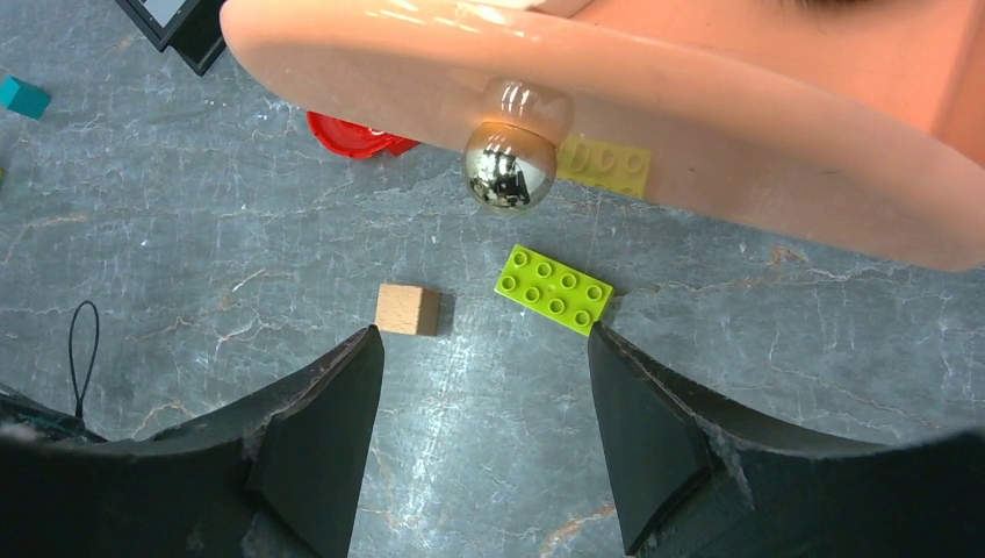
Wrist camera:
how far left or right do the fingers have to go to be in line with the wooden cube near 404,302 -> 5.1 cm left
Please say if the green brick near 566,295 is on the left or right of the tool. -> right
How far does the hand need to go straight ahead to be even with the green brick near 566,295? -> about 9.5 cm
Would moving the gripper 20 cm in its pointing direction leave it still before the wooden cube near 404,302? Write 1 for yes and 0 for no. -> 0
